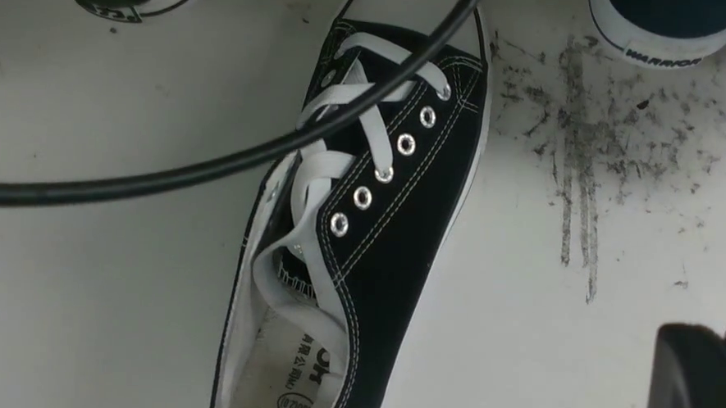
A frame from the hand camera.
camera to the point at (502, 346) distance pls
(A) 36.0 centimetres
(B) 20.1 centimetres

A

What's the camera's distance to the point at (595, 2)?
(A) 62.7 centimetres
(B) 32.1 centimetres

B

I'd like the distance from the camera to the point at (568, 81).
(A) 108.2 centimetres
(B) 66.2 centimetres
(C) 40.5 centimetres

C

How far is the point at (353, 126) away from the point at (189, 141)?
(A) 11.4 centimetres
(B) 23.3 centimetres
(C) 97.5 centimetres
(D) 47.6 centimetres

A

